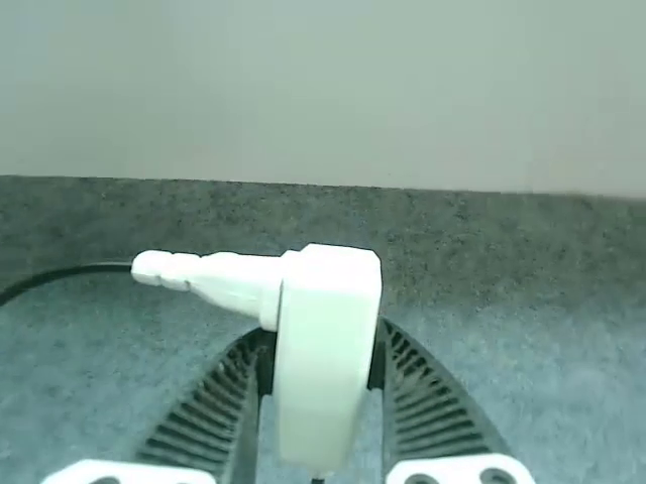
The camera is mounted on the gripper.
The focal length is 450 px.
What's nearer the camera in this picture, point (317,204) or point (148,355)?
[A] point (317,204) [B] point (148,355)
B

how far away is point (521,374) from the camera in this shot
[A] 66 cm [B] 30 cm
B

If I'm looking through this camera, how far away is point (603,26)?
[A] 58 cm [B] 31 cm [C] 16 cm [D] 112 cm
B

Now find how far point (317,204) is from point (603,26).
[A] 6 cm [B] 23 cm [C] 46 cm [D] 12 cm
B

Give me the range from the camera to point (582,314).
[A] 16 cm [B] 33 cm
B

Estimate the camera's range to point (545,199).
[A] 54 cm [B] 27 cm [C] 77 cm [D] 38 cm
D

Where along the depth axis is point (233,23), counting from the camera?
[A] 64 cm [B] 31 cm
B

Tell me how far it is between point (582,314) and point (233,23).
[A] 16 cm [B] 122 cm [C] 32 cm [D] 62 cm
C

